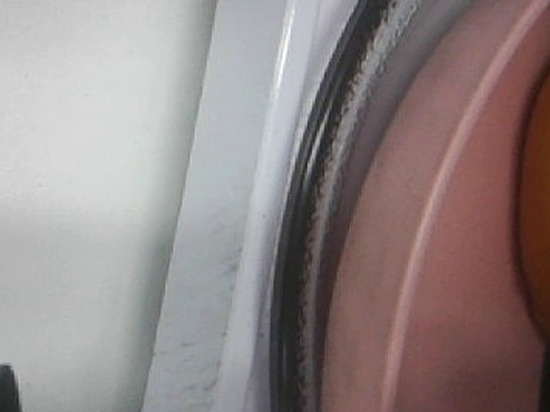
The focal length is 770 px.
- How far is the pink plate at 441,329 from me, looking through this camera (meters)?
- approximately 0.19 m
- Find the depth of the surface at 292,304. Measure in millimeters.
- approximately 161 mm
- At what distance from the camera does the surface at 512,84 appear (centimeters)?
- approximately 19 cm
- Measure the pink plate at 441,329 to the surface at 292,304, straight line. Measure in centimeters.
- approximately 5 cm
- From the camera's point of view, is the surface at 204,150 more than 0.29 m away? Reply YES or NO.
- NO
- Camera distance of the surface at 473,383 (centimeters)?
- approximately 20 cm
